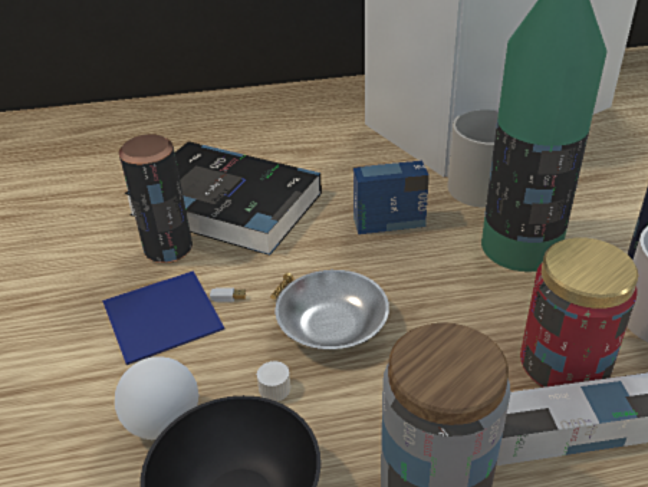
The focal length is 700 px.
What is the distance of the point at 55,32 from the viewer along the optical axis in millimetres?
1002

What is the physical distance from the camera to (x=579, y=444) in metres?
0.55

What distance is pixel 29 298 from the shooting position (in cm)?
73.7

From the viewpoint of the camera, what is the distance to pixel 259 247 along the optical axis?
2.555 feet

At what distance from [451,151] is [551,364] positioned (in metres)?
0.32

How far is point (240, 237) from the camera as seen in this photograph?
0.78 metres

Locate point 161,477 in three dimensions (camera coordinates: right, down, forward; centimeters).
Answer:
(-12.1, 17.6, 53.3)

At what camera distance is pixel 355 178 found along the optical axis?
0.77m

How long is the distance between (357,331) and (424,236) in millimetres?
171

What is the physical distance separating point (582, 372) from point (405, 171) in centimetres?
29.2

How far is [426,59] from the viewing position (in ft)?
2.72

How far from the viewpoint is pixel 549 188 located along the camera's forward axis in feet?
2.20

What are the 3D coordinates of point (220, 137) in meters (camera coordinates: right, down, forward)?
(-0.143, -0.148, 0.982)

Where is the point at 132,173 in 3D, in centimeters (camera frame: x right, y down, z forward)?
(-18.7, -6.9, 69.8)

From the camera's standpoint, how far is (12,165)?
94.1cm
